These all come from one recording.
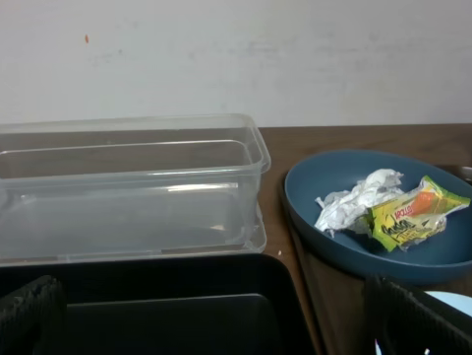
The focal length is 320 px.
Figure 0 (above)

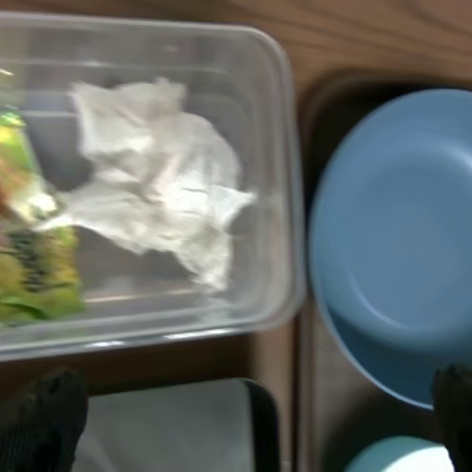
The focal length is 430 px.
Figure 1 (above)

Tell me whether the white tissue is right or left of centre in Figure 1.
left

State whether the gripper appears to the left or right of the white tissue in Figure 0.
left

